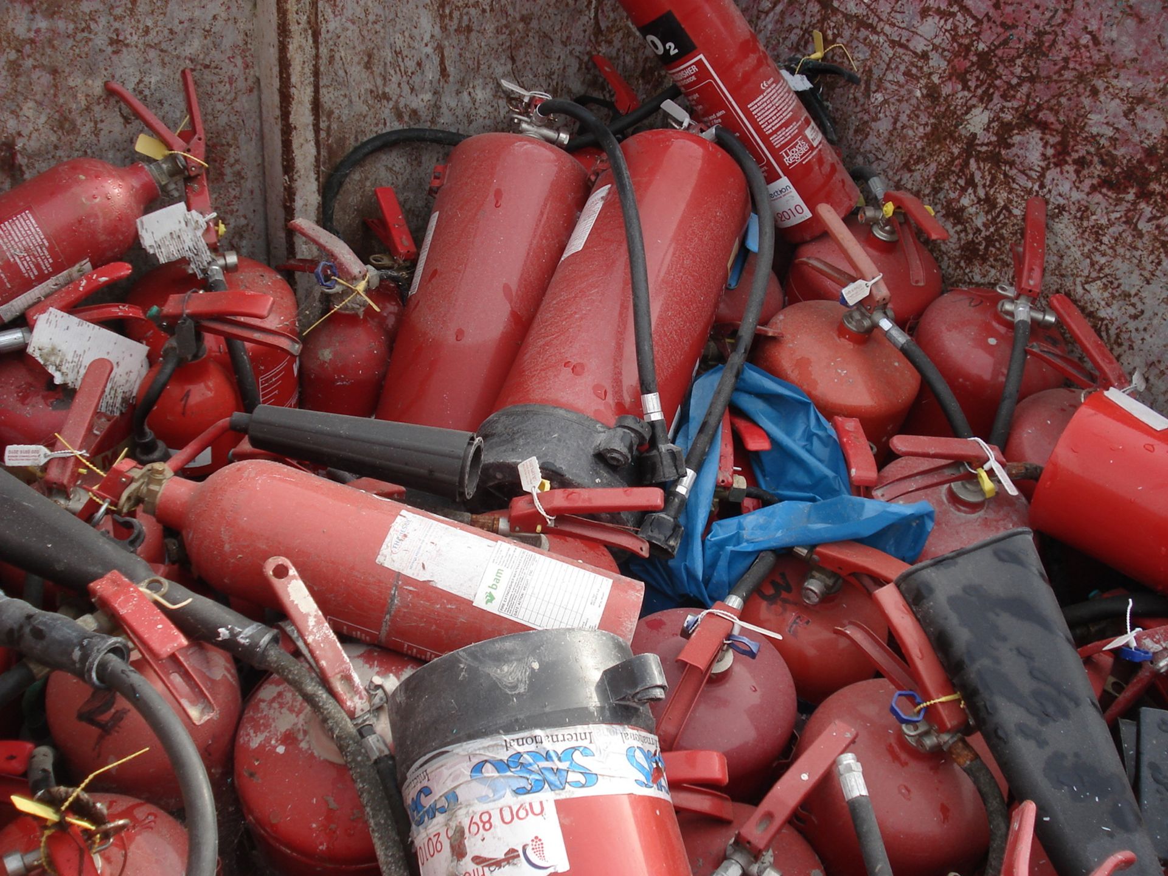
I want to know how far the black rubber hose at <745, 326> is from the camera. It's roughly 1.41 metres from the lens.
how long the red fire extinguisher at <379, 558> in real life 0.48 metres.
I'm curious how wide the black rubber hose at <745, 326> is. Around 0.02 metres, I'd say.
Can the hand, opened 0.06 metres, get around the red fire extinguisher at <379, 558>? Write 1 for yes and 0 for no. 0
